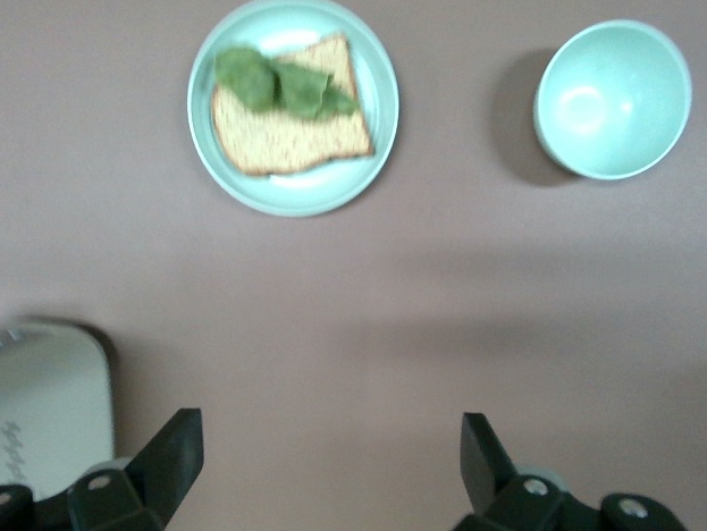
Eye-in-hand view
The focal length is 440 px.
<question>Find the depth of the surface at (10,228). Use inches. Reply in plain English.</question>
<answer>The surface at (10,228) appears at a camera distance of 17.8 inches.</answer>
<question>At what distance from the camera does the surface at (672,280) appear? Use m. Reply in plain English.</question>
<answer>The distance from the camera to the surface at (672,280) is 0.455 meters.</answer>
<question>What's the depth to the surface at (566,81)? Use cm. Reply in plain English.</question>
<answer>The camera sees the surface at (566,81) at a depth of 41.7 centimeters.</answer>
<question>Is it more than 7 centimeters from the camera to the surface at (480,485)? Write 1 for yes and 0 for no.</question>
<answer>1</answer>
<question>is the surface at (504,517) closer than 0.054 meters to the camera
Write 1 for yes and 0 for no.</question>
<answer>0</answer>
